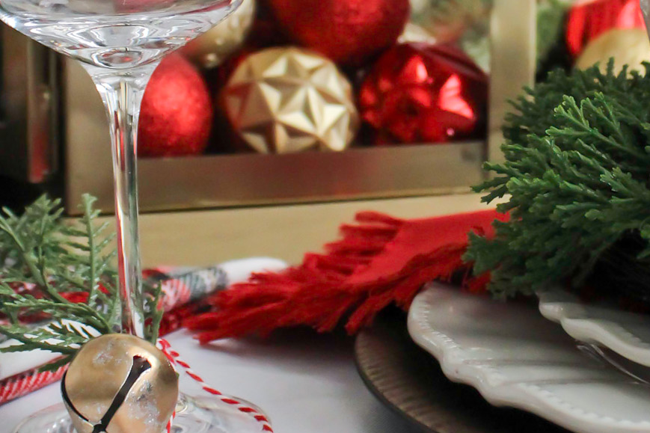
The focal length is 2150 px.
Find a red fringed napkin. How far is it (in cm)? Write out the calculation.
Pixel: (349, 276)
Opposite edges: (191, 328), (503, 218)
Apparent size = sqrt((503 - 191)^2 + (328 - 218)^2) = 331 px
True size ≈ 10.5 cm
Distance = focal length * true size / apparent size = 2150 * 10.5 / 331 = 68.2 cm
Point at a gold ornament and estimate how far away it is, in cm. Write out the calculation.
Pixel: (290, 103)
Opposite edges: (224, 88), (359, 117)
Apparent size = sqrt((359 - 224)^2 + (117 - 88)^2) = 138 px
True size ≈ 5.3 cm
Distance = focal length * true size / apparent size = 2150 * 5.3 / 138 = 82.6 cm
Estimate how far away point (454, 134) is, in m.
0.85
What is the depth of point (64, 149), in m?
0.80
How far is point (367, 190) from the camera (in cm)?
83.3
